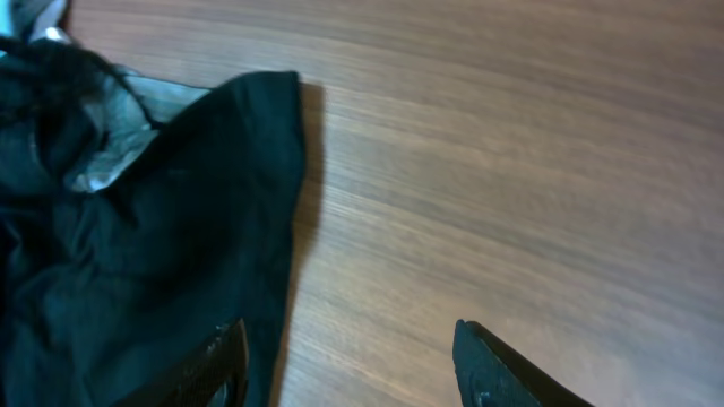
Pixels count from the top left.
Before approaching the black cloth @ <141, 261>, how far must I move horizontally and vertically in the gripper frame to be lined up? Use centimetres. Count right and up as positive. (-22.2, -13.8)
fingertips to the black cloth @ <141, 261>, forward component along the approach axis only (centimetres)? 23.9
